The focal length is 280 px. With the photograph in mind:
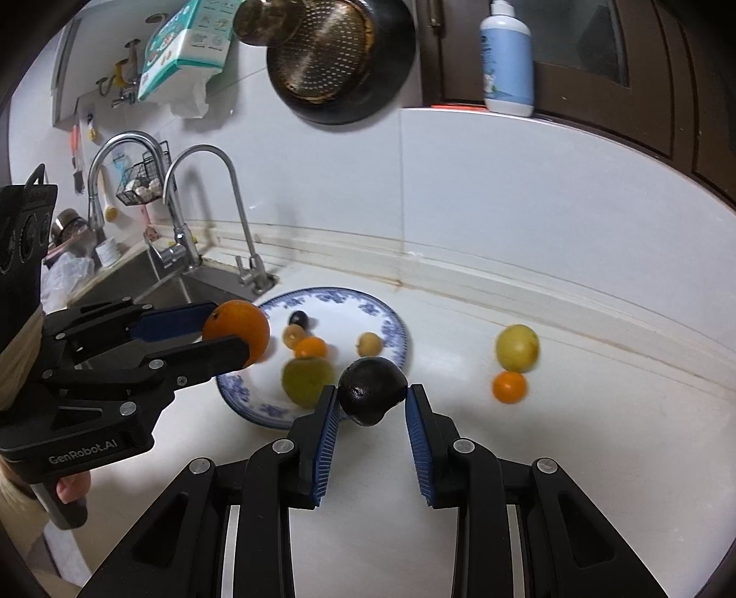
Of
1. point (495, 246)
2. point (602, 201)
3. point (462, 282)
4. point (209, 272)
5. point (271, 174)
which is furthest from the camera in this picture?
point (209, 272)

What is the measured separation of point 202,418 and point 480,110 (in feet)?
1.495

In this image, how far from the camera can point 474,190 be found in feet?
0.960

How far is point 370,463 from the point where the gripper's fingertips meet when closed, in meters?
0.116

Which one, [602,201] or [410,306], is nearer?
[602,201]

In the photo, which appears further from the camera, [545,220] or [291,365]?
[545,220]

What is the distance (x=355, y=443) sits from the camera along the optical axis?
22.4 centimetres

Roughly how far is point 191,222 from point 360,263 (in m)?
0.546

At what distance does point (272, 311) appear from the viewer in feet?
1.187

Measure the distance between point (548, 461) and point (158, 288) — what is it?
0.712m

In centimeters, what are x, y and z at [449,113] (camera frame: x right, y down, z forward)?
(8.6, -22.6, 24.9)

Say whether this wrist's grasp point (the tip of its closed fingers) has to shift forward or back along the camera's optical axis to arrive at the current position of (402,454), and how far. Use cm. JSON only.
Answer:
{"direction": "forward", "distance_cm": 8.5}

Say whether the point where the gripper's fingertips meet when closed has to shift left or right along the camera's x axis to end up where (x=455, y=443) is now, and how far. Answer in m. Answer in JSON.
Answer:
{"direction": "right", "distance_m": 0.024}

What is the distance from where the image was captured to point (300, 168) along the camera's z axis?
1.278 feet

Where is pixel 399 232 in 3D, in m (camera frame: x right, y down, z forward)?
(0.038, -0.116, 0.379)

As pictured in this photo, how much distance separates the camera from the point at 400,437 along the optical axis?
0.227 metres

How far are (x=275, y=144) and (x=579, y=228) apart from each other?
0.452 m

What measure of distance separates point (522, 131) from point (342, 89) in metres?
0.206

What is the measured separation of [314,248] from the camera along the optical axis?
45.6 cm

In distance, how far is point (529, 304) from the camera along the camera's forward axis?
0.324 m

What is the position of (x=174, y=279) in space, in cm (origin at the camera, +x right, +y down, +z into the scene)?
(-46.6, -8.6, 54.6)

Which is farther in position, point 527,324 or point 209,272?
point 209,272

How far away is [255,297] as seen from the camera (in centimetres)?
44.0

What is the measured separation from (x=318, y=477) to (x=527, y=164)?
1.077ft

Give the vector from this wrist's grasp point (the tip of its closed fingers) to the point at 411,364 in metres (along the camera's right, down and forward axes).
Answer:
(0.040, 0.013, 0.163)

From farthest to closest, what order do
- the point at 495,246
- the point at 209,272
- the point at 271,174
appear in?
the point at 209,272 > the point at 271,174 > the point at 495,246

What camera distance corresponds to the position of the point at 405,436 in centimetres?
22.7
